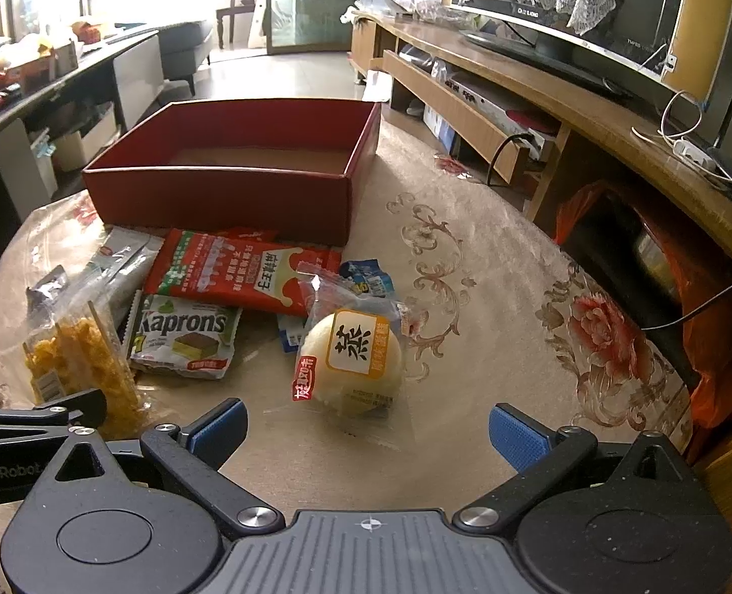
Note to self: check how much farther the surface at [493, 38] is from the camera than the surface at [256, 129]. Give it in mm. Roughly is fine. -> It's 334 mm farther away.
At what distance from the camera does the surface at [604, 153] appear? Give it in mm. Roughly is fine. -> About 392 mm.
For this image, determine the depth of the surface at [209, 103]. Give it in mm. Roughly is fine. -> 399 mm from the camera.
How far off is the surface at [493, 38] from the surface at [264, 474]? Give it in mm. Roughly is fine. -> It comes to 1023 mm.
